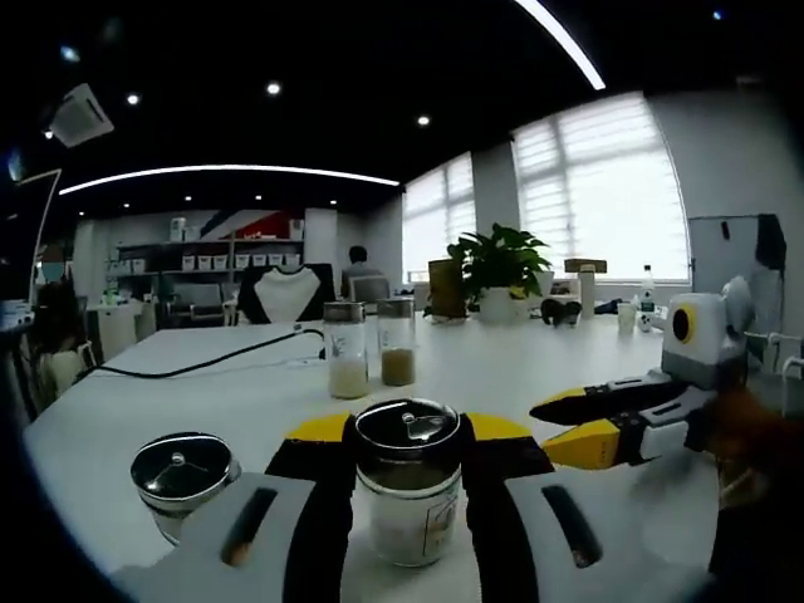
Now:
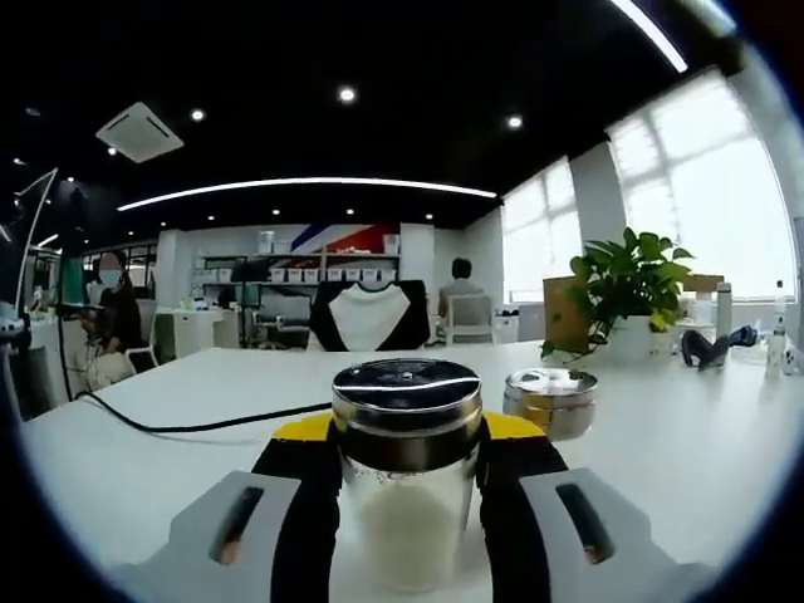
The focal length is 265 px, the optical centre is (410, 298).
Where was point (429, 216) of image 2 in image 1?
[333, 202]
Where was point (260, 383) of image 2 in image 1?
[222, 345]
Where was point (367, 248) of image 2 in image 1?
[273, 233]
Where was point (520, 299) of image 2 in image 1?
[417, 279]
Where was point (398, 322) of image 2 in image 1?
[311, 299]
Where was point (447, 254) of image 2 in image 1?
[348, 238]
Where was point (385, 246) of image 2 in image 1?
[290, 231]
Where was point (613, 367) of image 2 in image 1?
[481, 326]
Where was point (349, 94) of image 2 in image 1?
[275, 88]
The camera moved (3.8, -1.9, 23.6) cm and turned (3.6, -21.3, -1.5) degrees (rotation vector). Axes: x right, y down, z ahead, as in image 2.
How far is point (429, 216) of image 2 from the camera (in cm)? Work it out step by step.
In image 1: (333, 202)
Lens distortion: too large to triangulate
Depth by eye ≈ 519.0 cm
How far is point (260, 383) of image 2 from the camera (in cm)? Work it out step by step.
In image 1: (222, 345)
Lens distortion: too large to triangulate
Depth by eye ≈ 44.0 cm
